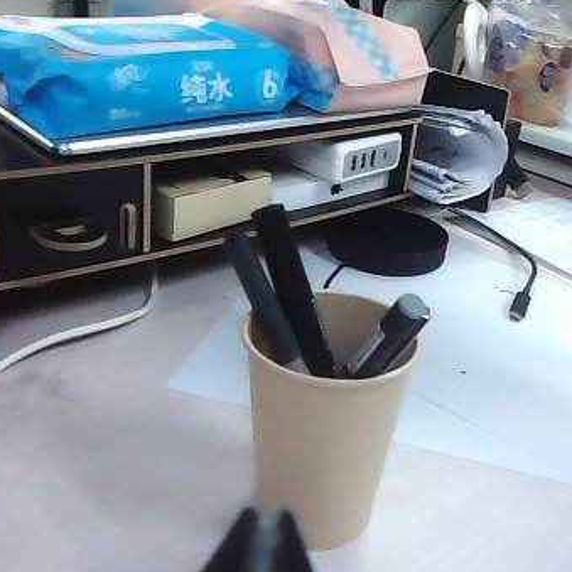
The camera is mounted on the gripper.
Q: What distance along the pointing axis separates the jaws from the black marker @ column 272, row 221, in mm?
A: 217 mm
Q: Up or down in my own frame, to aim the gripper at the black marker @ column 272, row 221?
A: Down
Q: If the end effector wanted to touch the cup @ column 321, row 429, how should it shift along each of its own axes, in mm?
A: Left by 1 mm, then down by 130 mm, then forward by 154 mm
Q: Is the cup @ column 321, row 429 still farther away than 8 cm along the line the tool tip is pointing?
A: Yes
